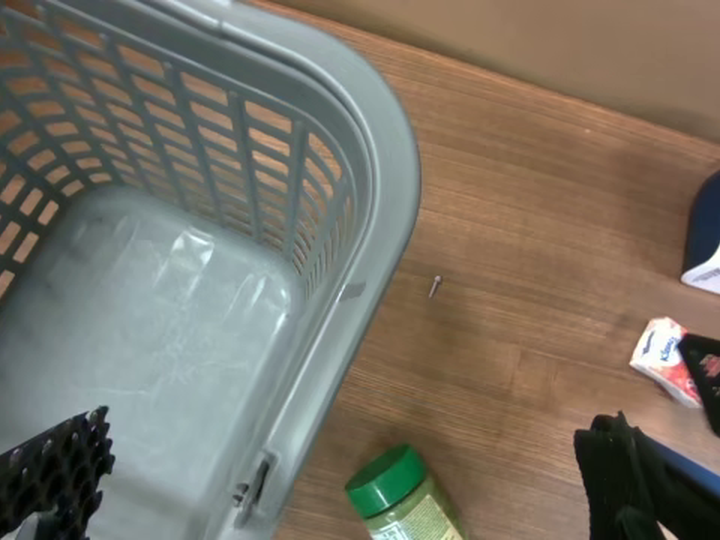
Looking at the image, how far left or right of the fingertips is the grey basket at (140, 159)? To line the gripper up with the grey basket, it needs to move 15.4 centimeters to the left.
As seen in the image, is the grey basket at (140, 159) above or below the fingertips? The grey basket at (140, 159) appears above the fingertips in the image.
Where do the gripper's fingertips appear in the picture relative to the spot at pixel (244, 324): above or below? In the picture, the gripper's fingertips are below the spot at pixel (244, 324).
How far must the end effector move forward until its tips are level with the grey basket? Measured along the approach axis, the fingertips are short of the grey basket by 29.6 centimeters.
